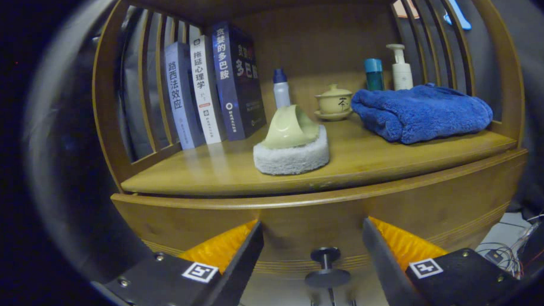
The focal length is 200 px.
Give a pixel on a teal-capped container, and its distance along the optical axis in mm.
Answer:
(373, 73), 338 mm

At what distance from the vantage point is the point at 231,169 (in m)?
0.21

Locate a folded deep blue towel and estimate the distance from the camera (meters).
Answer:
[423, 111], 0.152 meters

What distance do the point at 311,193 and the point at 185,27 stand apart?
1.679ft

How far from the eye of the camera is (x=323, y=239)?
14.0 centimetres

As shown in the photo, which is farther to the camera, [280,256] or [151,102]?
[151,102]

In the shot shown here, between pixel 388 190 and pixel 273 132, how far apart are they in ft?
0.36

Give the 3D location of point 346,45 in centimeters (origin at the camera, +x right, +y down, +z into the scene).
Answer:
(17.2, -31.3, 39.5)

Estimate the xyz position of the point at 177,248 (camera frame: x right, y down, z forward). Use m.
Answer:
(-0.121, 0.127, 0.186)

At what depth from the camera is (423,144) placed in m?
0.16

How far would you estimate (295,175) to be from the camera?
0.16 meters

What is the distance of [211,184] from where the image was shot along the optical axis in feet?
0.59

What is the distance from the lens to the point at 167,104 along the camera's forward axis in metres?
0.34

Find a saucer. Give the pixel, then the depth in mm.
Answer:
[334,117], 360 mm

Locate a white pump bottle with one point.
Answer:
(401, 68)

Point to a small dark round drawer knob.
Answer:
(325, 267)

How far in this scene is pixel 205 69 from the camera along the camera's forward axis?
0.32 metres

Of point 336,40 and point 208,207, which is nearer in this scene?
point 208,207

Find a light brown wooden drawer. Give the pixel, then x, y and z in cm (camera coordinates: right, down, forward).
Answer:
[310,214], at (2.7, 5.2, 13.6)

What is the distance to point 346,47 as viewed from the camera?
39.7 centimetres

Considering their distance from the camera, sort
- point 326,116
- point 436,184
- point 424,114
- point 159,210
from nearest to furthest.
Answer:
1. point 436,184
2. point 424,114
3. point 159,210
4. point 326,116

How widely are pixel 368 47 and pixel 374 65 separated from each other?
11.8 centimetres

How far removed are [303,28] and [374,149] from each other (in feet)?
1.39
